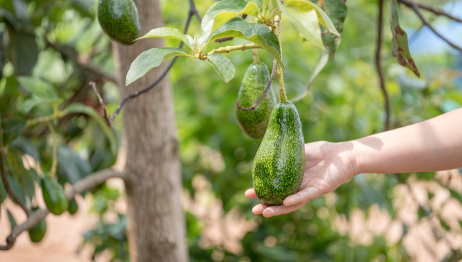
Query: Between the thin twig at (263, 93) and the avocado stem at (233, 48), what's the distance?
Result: ~8.0 cm.
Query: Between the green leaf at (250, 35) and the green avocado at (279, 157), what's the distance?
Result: ~20.4 cm.
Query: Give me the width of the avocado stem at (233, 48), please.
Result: ~0.7 cm.
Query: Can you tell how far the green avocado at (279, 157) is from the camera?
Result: ~102.8 cm.
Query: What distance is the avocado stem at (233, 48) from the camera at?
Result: ~97.3 cm.
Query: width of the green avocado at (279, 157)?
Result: ~7.1 cm.
